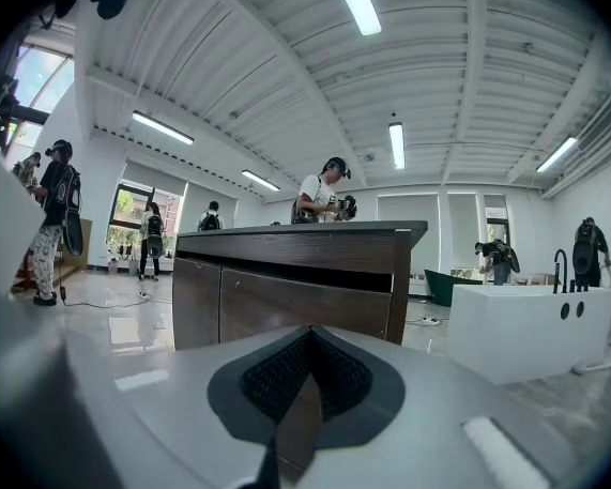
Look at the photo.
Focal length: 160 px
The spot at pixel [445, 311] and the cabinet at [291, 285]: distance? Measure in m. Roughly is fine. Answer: approximately 3.2 m
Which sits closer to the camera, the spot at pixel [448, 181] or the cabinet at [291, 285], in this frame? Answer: the cabinet at [291, 285]
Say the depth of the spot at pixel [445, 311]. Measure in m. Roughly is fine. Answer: approximately 2.1 m
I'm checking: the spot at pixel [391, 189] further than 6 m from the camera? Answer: no
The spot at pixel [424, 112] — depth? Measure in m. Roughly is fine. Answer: approximately 1.6 m
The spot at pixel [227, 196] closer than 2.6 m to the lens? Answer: no
